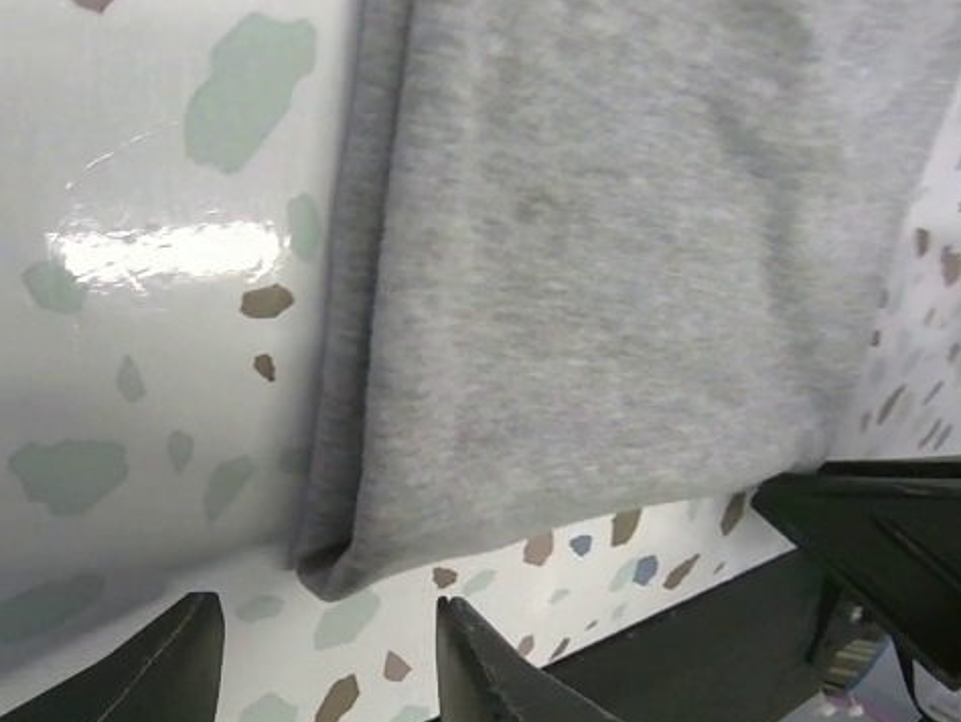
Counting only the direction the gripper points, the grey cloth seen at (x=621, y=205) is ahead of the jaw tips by 8 cm.
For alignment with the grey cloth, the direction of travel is right.
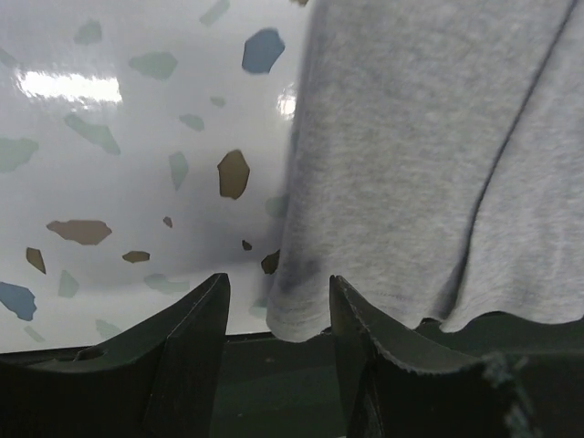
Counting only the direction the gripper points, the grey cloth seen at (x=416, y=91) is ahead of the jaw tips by 5 cm.
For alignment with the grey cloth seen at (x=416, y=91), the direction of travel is right.
